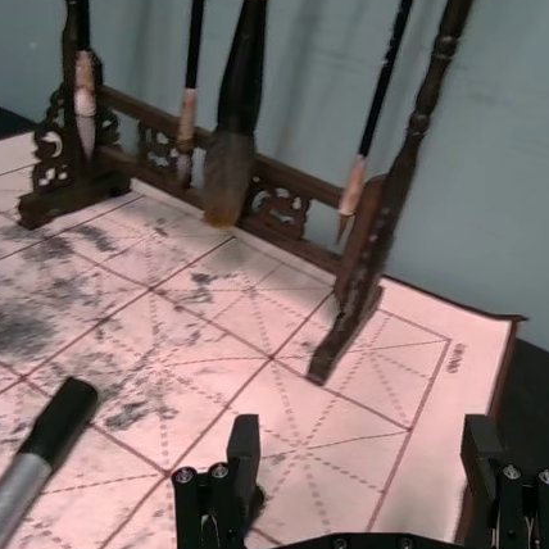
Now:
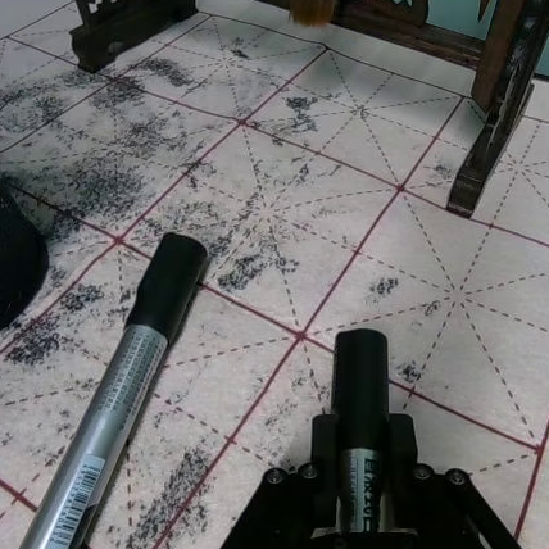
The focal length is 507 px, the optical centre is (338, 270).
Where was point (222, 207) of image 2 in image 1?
[121, 358]
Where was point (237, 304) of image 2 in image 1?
[118, 443]
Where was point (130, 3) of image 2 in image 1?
[75, 181]
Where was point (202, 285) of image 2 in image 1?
[89, 424]
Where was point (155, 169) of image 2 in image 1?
[69, 320]
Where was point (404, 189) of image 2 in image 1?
[274, 358]
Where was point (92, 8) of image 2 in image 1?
[43, 182]
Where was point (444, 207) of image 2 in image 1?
[303, 376]
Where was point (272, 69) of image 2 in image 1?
[185, 248]
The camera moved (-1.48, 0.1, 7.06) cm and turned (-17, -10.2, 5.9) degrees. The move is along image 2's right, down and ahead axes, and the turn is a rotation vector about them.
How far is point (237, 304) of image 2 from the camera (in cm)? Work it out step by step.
Match in image 1: (118, 443)
Lens distortion: small
With the camera's turn undone = (118, 443) rotated by (17, 10.2, -5.9) degrees = (237, 296)
Parallax in y = 296 - 304 = -8 px, too small to triangulate
Estimated depth ~ 21.2 cm
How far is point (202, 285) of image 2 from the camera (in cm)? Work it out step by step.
Match in image 1: (89, 424)
Lens distortion: small
With the camera's turn undone = (89, 424) rotated by (17, 10.2, -5.9) degrees = (210, 282)
Parallax in x = 210 - 202 = 8 px, too small to triangulate
Estimated depth ~ 21.7 cm
